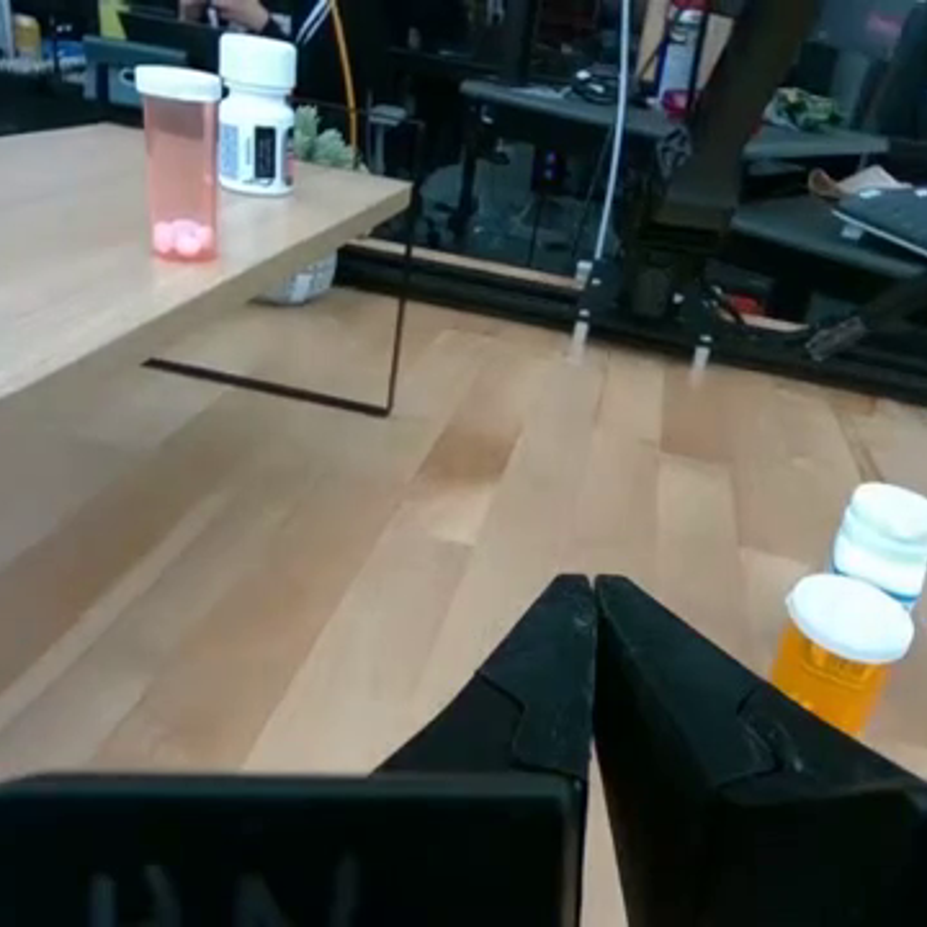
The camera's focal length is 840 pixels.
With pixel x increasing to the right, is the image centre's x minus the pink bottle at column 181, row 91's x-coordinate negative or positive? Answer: Positive.
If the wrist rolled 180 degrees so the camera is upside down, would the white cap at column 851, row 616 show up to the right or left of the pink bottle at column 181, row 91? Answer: Left.
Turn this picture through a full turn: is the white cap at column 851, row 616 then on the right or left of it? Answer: Right.
